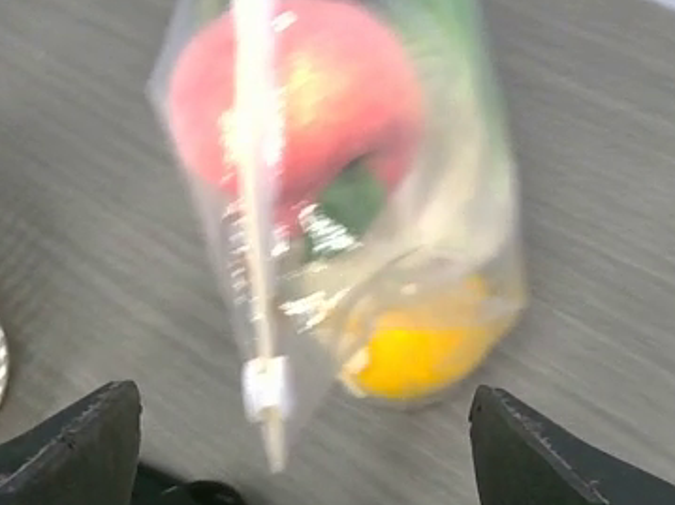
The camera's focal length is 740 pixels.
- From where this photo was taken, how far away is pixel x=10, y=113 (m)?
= 0.481
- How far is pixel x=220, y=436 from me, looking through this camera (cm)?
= 37.8
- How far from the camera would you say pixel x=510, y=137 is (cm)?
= 42.8
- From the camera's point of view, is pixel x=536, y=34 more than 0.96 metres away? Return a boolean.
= False
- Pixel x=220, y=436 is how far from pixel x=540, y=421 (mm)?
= 282
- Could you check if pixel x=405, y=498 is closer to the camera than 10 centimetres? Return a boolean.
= False
